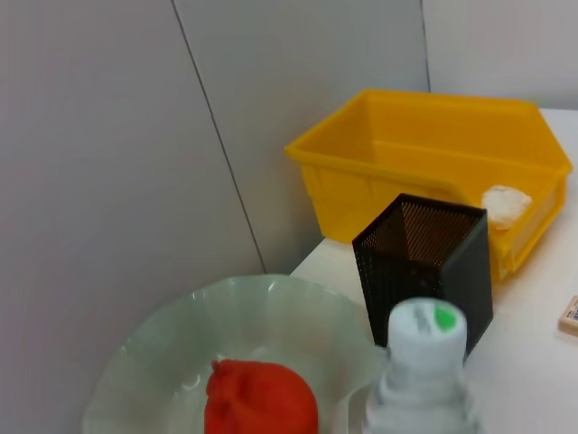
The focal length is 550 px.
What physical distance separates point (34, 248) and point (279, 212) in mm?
266

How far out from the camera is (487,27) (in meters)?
0.738

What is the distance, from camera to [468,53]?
2.527 feet

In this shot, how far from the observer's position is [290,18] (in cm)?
55.1

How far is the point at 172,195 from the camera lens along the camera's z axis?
1.555ft

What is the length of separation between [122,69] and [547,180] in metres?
0.380

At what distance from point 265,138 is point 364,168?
123 millimetres

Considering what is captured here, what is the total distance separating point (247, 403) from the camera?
366 millimetres

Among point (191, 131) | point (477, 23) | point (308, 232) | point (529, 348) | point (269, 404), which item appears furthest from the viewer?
point (477, 23)

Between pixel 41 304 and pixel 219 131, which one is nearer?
pixel 41 304

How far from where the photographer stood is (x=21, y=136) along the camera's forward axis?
36.7cm

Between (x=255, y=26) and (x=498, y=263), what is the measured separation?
30.1 centimetres

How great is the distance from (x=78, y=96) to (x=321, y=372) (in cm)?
28.0

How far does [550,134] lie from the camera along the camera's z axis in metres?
0.492

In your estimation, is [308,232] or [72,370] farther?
[308,232]

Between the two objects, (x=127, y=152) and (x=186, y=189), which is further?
(x=186, y=189)

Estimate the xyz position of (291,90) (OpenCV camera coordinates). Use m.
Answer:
(0.010, -0.133, 0.571)

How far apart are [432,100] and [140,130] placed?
290mm

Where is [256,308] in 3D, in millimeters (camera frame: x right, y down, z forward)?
(-23, 79, 484)

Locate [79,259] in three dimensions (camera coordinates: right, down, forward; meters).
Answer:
(-0.152, 0.031, 0.417)

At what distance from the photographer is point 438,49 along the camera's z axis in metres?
0.787

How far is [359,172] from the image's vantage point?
0.486 metres

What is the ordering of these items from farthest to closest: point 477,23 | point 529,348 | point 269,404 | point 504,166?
point 477,23, point 504,166, point 529,348, point 269,404
